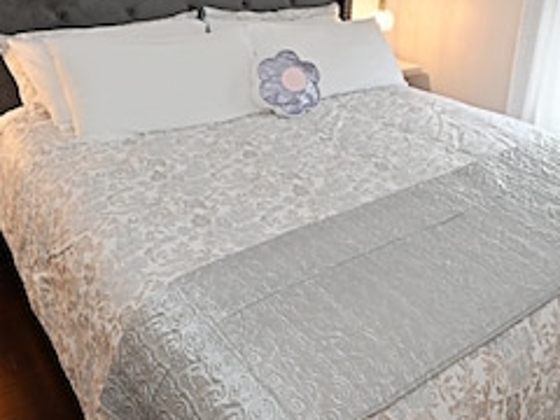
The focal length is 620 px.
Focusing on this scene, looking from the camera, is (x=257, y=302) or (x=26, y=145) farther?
(x=26, y=145)

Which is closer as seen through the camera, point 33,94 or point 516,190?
point 516,190

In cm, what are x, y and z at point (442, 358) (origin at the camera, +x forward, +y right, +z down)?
(120, 31, 27)

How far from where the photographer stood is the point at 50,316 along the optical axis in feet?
6.01

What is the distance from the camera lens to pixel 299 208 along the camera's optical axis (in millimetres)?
1723

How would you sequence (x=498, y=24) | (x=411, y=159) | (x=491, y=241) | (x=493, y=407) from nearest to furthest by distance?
(x=493, y=407) < (x=491, y=241) < (x=411, y=159) < (x=498, y=24)

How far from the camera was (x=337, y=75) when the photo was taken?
8.71 ft

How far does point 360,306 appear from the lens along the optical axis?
1306 millimetres

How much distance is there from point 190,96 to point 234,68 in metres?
0.24

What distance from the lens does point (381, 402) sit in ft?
3.66

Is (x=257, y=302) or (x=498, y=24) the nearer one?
(x=257, y=302)

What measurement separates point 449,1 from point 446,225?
7.18ft

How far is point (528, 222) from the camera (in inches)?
63.7

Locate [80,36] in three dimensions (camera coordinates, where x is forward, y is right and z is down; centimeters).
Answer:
(233, -74, -67)

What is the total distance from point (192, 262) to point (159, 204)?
1.07 feet

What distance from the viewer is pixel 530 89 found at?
2945 mm

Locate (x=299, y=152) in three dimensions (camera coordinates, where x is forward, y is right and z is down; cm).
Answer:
(209, 8, -20)

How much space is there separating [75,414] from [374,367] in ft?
3.85

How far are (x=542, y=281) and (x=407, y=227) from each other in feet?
1.17

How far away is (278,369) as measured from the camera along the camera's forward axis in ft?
3.82

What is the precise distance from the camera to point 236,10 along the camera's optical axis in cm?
293

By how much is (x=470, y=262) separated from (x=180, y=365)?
2.26 feet

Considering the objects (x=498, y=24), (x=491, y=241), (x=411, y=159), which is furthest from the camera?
(x=498, y=24)
